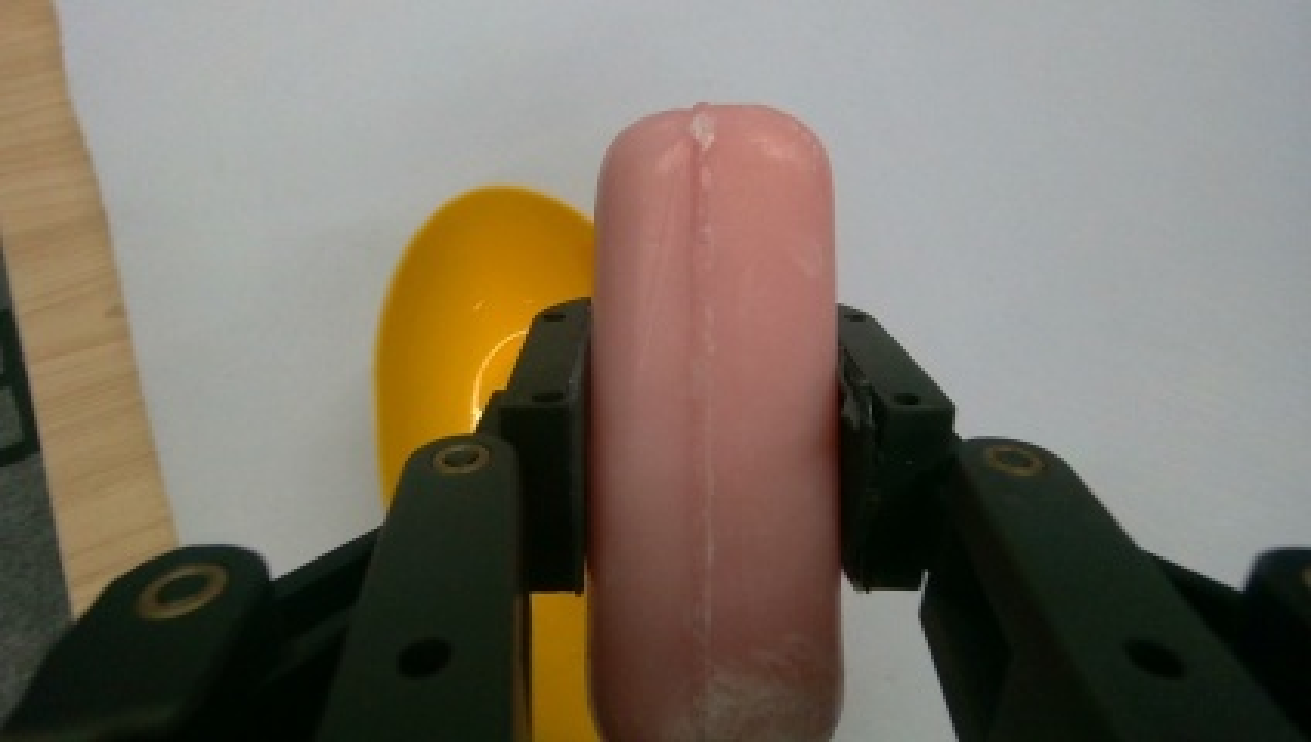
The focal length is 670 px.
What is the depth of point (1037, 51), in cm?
25.3
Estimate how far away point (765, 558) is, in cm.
8.1
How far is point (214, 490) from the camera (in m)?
0.188
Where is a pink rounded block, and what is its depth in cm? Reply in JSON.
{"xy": [712, 508], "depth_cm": 8.1}
